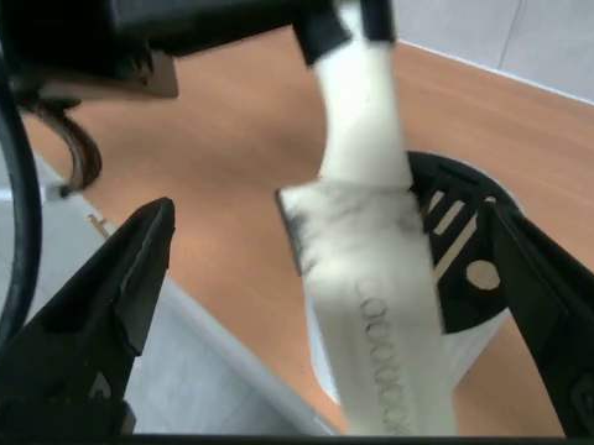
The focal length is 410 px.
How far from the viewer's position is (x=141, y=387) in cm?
127.7

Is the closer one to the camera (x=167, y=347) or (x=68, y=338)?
(x=68, y=338)

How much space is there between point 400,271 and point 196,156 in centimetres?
58.3

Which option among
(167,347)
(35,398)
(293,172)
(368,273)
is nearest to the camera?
(35,398)

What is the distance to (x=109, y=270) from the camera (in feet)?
0.285

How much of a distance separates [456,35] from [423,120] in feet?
0.660

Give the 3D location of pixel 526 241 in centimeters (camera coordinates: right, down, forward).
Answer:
(5.8, 0.5, 10.1)

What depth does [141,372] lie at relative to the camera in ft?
4.266

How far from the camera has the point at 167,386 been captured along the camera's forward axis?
4.192 ft

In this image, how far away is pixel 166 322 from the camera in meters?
1.397

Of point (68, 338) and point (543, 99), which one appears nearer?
point (68, 338)

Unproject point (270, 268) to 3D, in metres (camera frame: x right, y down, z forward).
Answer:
(-0.034, 0.058, 0.508)

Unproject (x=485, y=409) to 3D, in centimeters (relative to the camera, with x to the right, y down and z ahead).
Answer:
(18.0, 17.9, 38.3)

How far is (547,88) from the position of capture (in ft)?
2.223

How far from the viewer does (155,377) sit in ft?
4.270

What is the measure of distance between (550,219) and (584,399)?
50.9 cm

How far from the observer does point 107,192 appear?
0.634 metres

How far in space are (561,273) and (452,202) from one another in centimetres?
18.1

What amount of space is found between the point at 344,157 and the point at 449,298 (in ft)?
0.443

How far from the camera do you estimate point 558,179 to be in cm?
54.9

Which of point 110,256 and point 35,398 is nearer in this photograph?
point 35,398

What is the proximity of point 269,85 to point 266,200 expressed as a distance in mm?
297

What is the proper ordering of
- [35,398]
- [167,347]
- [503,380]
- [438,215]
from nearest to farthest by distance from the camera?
[35,398], [438,215], [503,380], [167,347]
